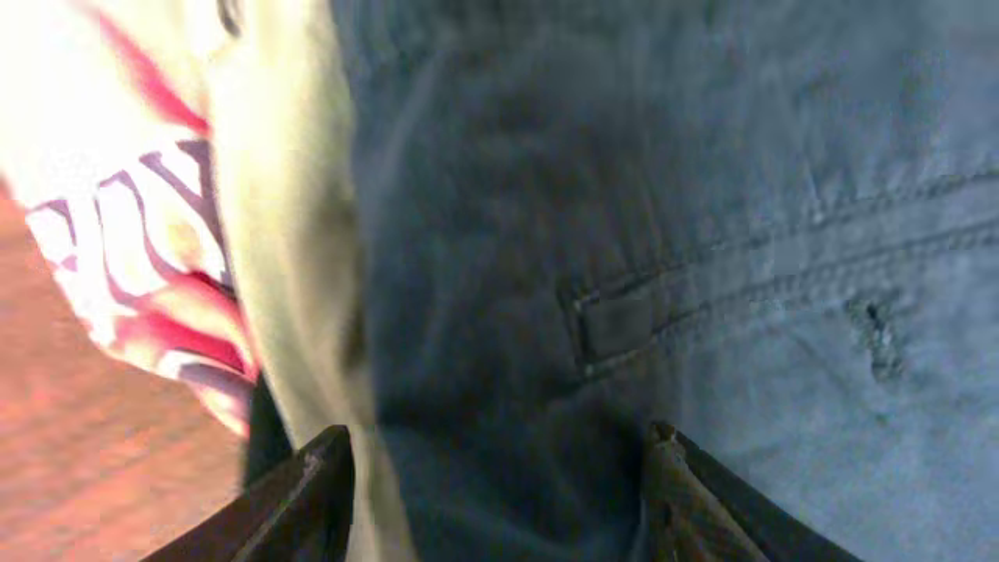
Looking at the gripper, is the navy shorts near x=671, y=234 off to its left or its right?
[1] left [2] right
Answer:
2
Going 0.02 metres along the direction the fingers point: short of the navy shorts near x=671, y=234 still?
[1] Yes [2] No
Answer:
1
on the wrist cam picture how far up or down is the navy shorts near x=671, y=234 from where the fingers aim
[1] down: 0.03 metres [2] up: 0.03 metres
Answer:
2
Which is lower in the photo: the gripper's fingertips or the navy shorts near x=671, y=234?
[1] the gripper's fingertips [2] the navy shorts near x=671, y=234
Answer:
1
